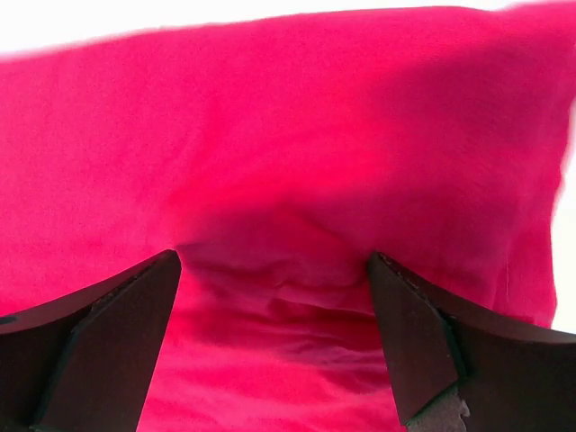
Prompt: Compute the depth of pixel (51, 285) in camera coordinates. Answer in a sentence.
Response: Looking through the camera, pixel (51, 285) is about 18.5 cm away.

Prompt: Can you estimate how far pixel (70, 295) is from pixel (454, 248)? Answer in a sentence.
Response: The direct distance between pixel (454, 248) and pixel (70, 295) works out to 12.8 cm.

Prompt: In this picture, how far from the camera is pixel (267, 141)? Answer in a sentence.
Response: The camera sees pixel (267, 141) at a depth of 13.0 cm.

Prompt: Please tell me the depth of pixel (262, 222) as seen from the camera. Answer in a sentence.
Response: Seen from the camera, pixel (262, 222) lies at a depth of 14.1 cm.

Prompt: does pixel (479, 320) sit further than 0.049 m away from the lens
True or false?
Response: true

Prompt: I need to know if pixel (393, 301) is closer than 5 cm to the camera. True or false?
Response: false

